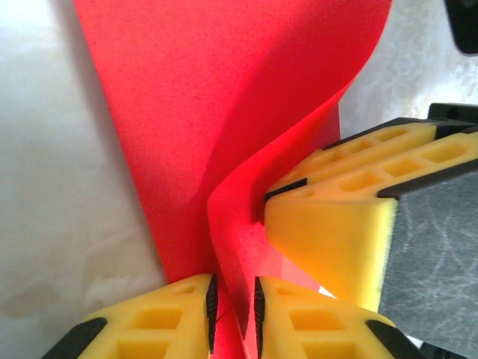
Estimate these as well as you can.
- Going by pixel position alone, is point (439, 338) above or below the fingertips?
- Below
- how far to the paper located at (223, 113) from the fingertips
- About 0.055 m
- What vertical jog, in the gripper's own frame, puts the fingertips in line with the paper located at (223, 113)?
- Up by 0.052 m
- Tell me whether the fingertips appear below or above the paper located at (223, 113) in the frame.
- Below
